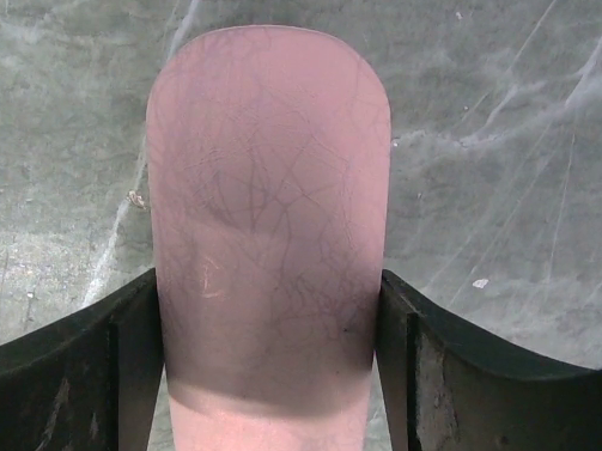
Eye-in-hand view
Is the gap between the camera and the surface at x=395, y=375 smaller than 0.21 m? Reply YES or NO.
YES

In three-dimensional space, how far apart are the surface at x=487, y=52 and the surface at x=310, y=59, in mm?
About 70 mm.

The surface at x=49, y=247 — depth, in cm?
That's 14.2 cm.

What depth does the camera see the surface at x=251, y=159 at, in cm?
Its depth is about 10.5 cm.

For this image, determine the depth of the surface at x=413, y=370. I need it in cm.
Its depth is about 9.8 cm.

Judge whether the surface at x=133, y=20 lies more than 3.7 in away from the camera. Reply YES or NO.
YES

